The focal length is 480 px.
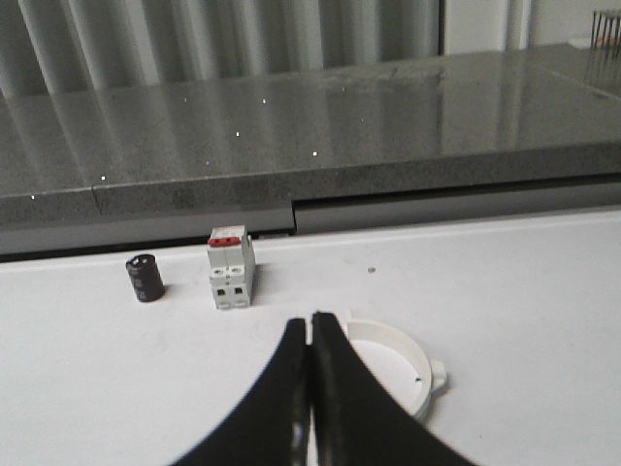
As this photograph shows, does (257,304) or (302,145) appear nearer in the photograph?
(257,304)

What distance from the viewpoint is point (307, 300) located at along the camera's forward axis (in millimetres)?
493

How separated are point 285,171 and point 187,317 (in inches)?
7.64

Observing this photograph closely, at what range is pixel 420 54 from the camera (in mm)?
1060

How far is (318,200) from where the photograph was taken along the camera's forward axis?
60.3 centimetres

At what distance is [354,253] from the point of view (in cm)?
55.9

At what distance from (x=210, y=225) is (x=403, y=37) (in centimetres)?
70.5

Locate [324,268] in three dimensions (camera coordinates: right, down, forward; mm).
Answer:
(20, 53, 540)

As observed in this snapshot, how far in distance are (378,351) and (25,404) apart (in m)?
0.305

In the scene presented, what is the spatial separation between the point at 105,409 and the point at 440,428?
26.7 cm

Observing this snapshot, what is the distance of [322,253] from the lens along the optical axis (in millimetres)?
566

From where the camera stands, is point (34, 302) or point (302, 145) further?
point (302, 145)

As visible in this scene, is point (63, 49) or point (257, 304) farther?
point (63, 49)

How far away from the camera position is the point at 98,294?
21.20 inches

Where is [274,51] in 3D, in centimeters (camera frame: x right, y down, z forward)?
(-7.4, -37.7, 106.7)

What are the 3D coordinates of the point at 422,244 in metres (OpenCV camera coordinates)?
(0.136, 0.026, 0.564)

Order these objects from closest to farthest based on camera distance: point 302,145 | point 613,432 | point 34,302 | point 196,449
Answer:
1. point 196,449
2. point 613,432
3. point 34,302
4. point 302,145

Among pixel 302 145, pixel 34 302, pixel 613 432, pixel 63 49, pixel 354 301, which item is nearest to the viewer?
pixel 613 432

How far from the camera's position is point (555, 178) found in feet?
1.930

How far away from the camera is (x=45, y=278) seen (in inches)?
22.82

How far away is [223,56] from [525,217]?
2.489 ft

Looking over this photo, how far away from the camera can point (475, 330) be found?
0.433 m

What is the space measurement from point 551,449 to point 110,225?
512mm
